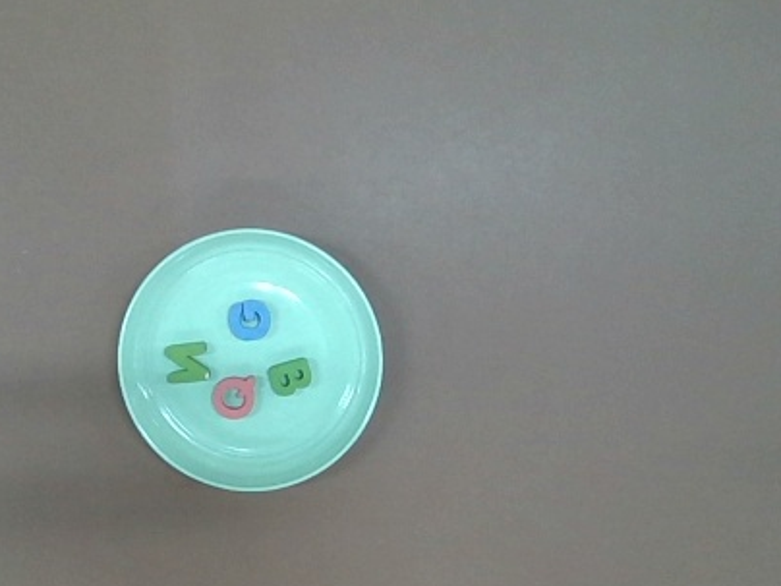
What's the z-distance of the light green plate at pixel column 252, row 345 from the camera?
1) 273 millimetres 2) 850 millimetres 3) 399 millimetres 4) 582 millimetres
4
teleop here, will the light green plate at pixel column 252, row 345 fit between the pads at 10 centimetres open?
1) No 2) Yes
1
